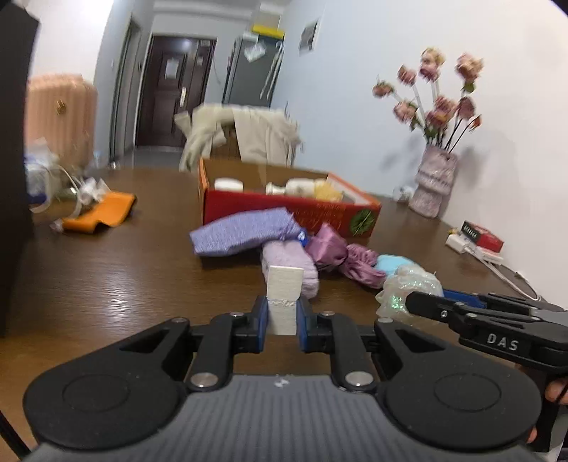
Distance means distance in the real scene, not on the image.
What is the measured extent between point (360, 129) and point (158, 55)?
13.717ft

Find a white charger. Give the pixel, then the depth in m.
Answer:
(462,243), 0.560 m

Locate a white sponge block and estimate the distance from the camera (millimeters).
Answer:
[284, 291], 148 millimeters

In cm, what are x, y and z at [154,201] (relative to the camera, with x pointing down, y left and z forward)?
(-6.8, 24.6, 46.1)

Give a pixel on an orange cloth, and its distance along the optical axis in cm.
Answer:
(103, 213), 35.7 cm

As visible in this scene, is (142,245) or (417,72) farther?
(417,72)

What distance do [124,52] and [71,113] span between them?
3.496 metres

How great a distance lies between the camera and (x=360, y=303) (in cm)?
32.0

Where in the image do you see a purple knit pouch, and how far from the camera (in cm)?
(245, 231), 33.1 cm

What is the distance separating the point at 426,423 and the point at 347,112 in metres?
1.639

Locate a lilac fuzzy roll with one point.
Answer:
[291,263]

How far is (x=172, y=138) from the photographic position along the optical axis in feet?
13.839

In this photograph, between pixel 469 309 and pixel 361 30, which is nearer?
pixel 469 309

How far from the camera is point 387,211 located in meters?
0.744

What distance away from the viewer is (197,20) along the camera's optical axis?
10.632 feet

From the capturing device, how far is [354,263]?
0.353 m

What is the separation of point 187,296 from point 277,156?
3.463 ft

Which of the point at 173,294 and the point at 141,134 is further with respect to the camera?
the point at 141,134

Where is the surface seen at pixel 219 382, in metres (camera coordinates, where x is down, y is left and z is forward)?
(0.036, 0.016, 0.058)

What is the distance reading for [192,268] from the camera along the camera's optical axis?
31.2 centimetres

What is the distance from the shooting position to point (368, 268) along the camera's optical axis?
0.342 m

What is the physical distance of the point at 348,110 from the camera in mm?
1424
